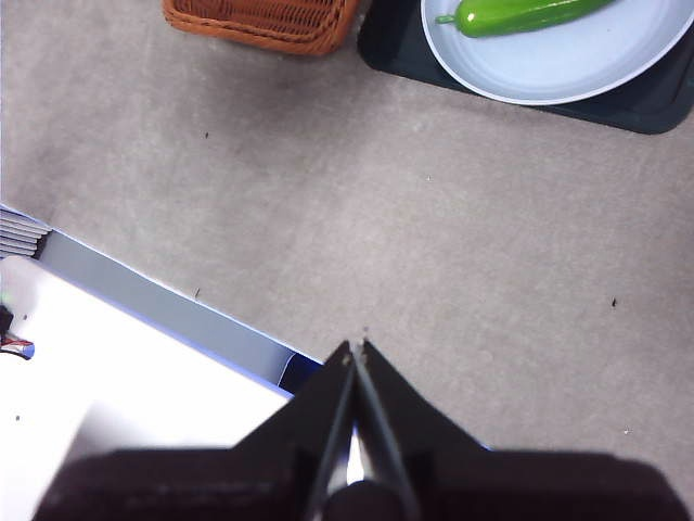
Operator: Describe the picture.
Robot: A gripper reaches over a grey-brown surface with a green pepper on a pale plate in a dark tray, part of a woven basket beside it, and a white surface at the lower left.
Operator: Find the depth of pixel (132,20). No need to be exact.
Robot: 554 millimetres
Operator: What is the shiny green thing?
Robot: It is a green pepper.
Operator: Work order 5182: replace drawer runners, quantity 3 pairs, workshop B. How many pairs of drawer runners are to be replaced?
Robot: The work order calls for 3 pairs.
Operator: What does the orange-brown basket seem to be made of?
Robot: It seems to be made of woven wicker or a similar material.
